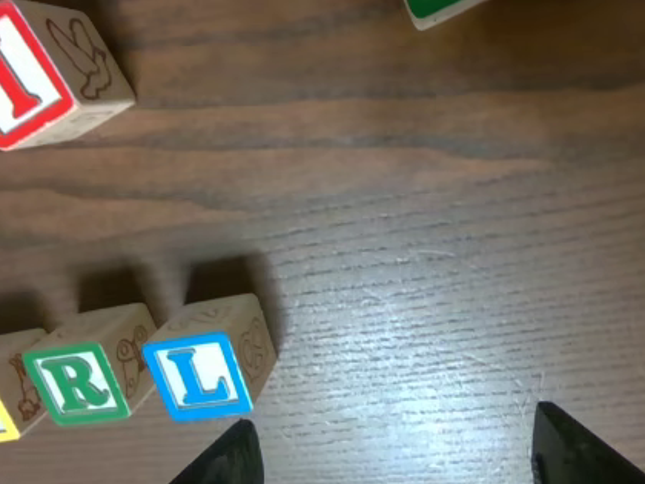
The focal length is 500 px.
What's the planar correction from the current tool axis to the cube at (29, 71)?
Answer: left by 9.3 centimetres and up by 6.5 centimetres
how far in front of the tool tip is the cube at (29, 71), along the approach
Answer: about 6.7 centimetres
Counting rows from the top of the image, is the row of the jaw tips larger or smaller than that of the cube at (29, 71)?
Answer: larger
